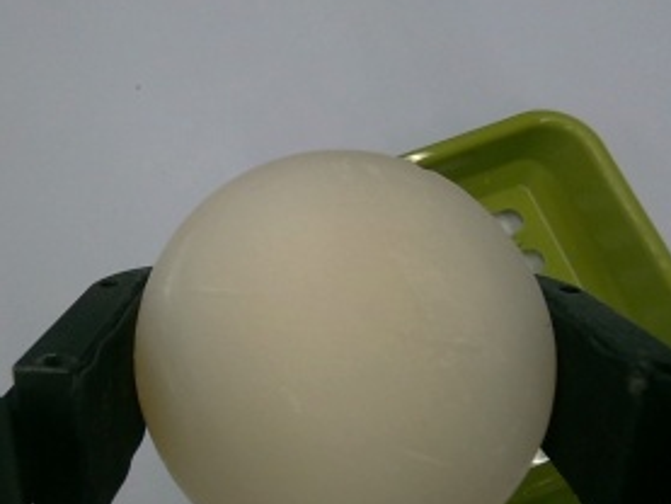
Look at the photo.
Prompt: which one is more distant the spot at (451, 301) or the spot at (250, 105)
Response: the spot at (250, 105)

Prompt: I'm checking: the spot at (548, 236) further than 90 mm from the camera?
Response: yes

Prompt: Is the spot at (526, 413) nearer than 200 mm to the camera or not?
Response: yes

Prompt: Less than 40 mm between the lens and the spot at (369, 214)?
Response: no

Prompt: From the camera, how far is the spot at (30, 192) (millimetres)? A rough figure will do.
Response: 214 mm

